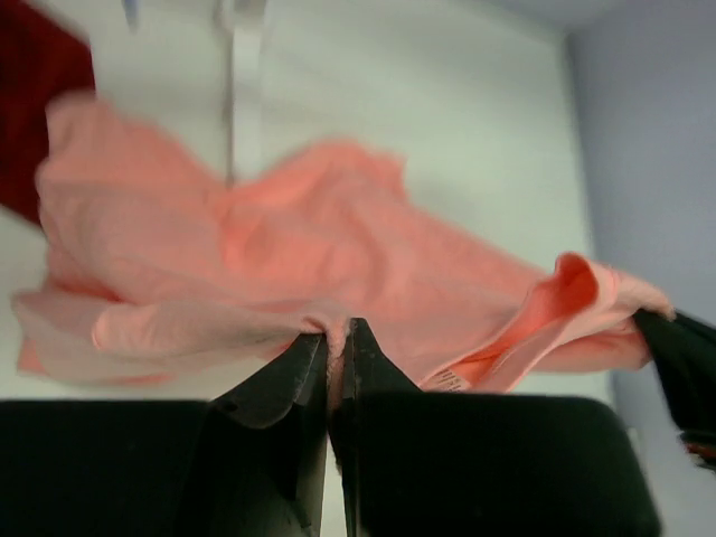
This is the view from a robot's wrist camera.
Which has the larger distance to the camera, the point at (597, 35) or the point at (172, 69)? the point at (597, 35)
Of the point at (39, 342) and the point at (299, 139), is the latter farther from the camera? yes
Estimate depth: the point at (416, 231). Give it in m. 0.488 m
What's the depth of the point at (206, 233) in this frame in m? 0.388 m
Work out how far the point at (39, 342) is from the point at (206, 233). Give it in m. 0.150 m
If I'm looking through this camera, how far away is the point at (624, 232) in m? 0.750 m
